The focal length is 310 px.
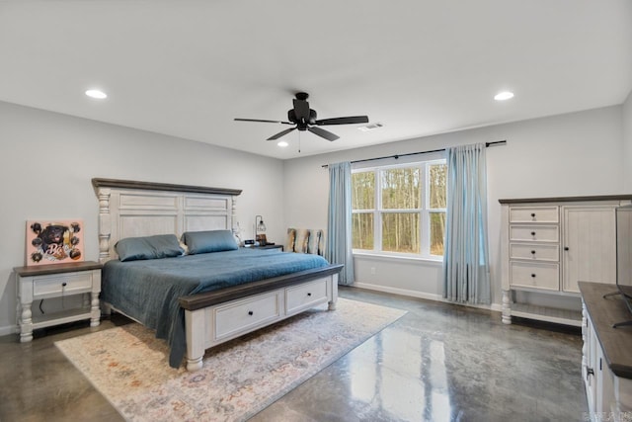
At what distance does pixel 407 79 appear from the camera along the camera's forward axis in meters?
2.76

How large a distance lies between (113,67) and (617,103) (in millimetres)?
4894

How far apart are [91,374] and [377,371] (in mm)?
2295

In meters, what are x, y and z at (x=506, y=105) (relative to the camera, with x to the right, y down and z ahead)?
(2.04, -1.13, 3.38)

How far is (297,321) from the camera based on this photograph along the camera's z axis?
12.2 ft

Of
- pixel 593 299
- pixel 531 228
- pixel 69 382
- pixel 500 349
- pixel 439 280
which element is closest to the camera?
pixel 593 299

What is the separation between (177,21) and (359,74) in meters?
1.42

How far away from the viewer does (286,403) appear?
7.00 feet

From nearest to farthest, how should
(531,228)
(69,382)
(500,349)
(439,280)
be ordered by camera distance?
(69,382) → (500,349) → (531,228) → (439,280)

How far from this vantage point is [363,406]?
82.7 inches

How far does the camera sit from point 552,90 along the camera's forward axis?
2975 mm

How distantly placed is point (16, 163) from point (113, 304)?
1.84 m

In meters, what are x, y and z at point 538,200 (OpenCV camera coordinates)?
(2.41, -0.12, 3.41)

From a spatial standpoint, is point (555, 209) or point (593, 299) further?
point (555, 209)

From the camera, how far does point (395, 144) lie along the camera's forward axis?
16.7ft

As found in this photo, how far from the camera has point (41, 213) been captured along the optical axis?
356 centimetres

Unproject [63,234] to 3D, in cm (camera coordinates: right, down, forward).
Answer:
(-295, 28, 368)

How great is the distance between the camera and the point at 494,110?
354 cm

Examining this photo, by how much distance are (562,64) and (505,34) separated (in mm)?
807

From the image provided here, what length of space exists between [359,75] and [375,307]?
115 inches

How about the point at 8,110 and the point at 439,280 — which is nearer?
the point at 8,110

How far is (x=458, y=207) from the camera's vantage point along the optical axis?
4332 millimetres
